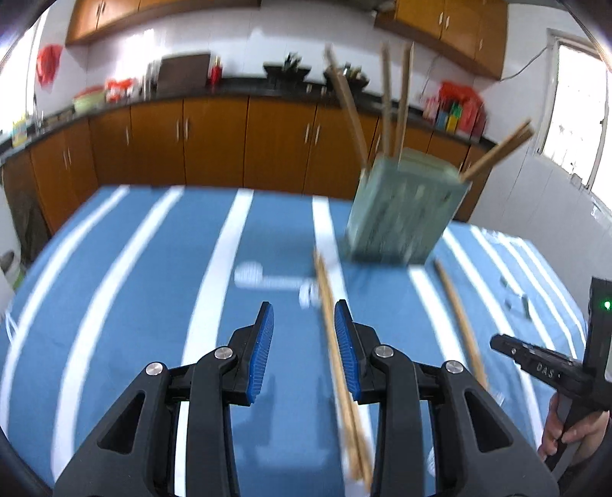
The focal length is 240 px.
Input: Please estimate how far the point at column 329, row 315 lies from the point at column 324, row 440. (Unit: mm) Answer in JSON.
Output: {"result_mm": 124}
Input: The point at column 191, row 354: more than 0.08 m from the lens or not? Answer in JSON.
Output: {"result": true}
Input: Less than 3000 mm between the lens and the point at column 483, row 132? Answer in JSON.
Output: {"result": true}
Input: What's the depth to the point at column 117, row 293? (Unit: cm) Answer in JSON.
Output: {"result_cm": 20.1}
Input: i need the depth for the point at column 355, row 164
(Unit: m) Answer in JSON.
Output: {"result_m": 1.404}
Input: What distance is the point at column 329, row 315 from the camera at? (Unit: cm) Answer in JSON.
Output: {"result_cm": 23.2}
